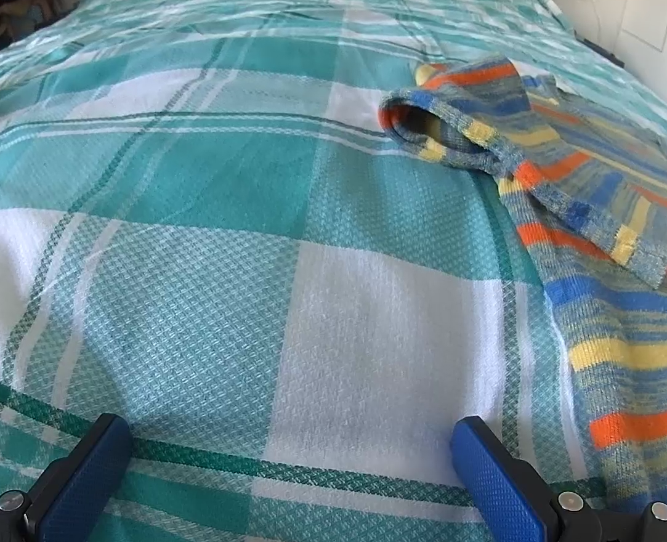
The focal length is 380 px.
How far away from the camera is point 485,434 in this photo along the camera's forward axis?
8.1cm

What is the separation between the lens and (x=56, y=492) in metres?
0.052

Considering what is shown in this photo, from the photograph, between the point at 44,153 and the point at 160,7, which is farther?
the point at 160,7

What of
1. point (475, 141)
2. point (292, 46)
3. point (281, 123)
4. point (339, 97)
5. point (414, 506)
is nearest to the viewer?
point (414, 506)

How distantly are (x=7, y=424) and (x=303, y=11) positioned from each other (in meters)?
0.566

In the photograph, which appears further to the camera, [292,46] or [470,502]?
[292,46]

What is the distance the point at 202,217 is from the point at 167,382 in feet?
0.208

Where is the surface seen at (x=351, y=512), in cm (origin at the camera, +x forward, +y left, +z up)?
(7.4, -0.6, -5.5)

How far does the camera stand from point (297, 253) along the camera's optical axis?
0.394 ft

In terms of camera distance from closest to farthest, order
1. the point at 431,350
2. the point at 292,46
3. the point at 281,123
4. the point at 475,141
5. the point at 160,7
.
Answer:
the point at 431,350 < the point at 475,141 < the point at 281,123 < the point at 292,46 < the point at 160,7

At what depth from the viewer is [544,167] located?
17.1 centimetres

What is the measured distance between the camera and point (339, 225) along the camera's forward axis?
0.434 feet

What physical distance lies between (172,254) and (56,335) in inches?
1.81

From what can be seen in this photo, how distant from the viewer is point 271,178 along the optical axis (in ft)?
0.482

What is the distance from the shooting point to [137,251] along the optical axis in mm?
114

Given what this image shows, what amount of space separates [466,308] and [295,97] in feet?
0.528

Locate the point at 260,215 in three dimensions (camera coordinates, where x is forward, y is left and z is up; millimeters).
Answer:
(131, 25, 20)

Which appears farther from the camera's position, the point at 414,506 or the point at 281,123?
the point at 281,123

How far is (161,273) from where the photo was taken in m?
0.109

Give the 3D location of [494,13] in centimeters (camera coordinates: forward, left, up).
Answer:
(80.9, -46.4, 72.2)

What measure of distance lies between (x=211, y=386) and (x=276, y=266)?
4.3 centimetres

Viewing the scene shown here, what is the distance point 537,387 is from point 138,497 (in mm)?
114

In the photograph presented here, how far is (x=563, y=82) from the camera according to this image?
0.329 m
